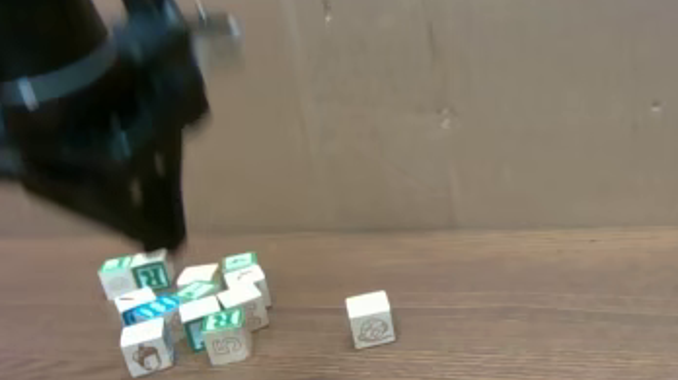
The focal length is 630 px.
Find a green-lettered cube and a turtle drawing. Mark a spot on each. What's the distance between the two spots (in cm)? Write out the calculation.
Green-lettered cube: at (226, 336), depth ≈ 47.0 cm
Turtle drawing: at (375, 328), depth ≈ 46.5 cm
Gap across the image ≈ 11.1 cm
Depth gap = 47.0 - 46.5 = 0.5 cm
Straight-line distance = sqrt(gap across the image^2 + depth gap^2) = sqrt(11.1^2 + 0.5^2) = 11.1 cm
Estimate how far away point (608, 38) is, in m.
0.539
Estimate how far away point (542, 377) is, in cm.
41.3
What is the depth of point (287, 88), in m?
0.638
